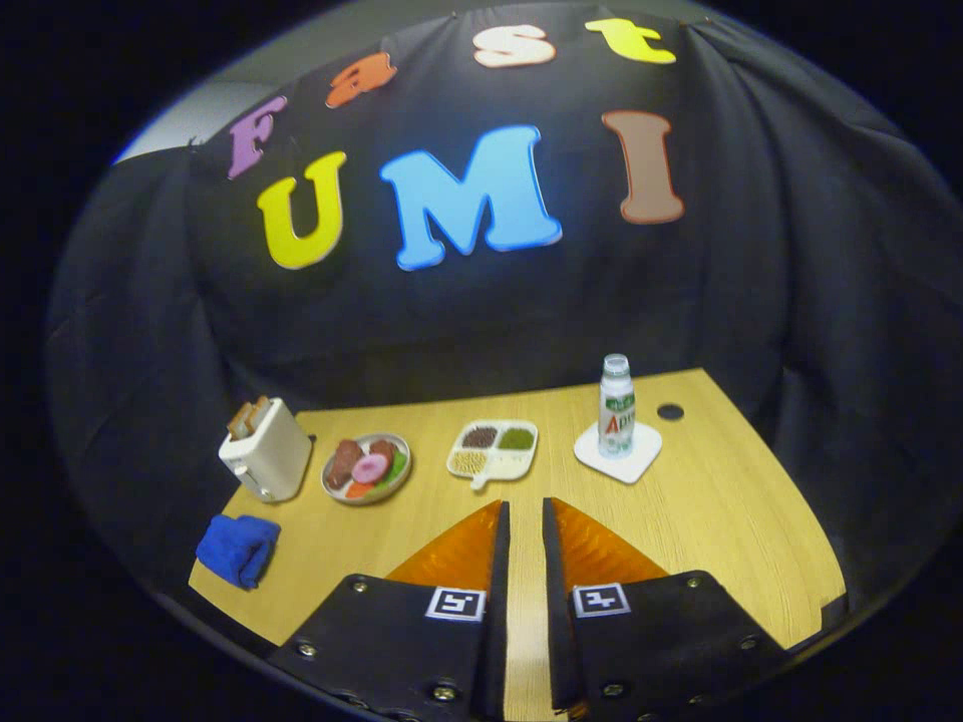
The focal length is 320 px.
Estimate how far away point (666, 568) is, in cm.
30.5
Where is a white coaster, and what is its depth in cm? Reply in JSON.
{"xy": [634, 464], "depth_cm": 48.8}
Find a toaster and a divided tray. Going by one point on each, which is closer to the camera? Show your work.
Toaster: pixel (266, 447), depth ≈ 42.8 cm
Divided tray: pixel (494, 451), depth ≈ 55.6 cm
Comparison: 42.8 < 55.6
Closer to the camera: toaster
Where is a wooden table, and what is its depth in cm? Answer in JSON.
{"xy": [728, 511], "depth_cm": 36.2}
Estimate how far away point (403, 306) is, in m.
0.64
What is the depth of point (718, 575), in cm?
26.7
